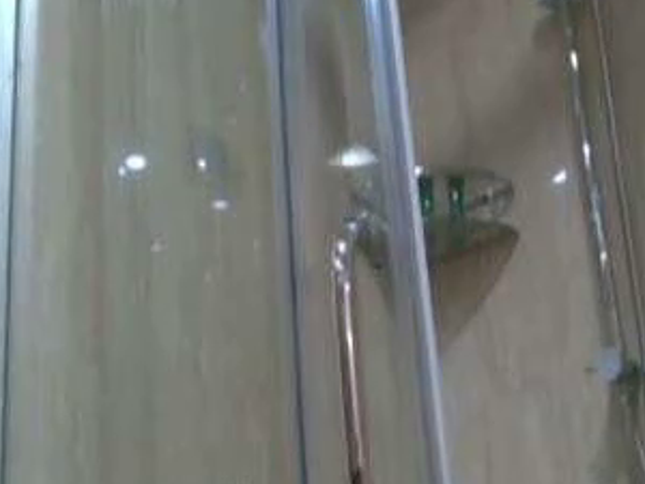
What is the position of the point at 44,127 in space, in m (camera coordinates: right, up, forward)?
(-0.287, 0.088, 0.751)

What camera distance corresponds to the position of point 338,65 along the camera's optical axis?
1.611ft

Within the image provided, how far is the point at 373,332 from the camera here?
0.430 meters

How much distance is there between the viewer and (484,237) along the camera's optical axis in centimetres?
128.1

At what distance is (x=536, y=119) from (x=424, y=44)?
289 mm

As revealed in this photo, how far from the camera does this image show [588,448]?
110.4cm

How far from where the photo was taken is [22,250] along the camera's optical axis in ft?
2.293

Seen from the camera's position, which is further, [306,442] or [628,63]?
[628,63]

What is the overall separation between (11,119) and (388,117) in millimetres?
450

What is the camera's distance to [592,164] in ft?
3.862

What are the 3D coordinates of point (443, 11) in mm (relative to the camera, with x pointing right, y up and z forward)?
(252, 357, 1443)

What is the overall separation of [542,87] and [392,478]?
0.994 meters

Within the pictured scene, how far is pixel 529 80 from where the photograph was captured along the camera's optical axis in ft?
4.234

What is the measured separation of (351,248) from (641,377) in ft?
2.672

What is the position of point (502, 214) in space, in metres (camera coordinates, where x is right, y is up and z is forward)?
(0.335, 0.040, 1.283)

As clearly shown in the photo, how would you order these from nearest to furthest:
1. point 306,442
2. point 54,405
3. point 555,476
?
point 306,442 → point 54,405 → point 555,476

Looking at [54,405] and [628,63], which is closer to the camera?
[54,405]

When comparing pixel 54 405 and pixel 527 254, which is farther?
pixel 527 254

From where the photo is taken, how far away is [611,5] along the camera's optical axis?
120.0 centimetres

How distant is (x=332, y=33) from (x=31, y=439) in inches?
16.03

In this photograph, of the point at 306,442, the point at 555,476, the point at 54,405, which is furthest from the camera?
the point at 555,476

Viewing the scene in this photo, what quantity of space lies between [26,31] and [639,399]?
36.80 inches

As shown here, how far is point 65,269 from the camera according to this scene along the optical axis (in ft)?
2.406
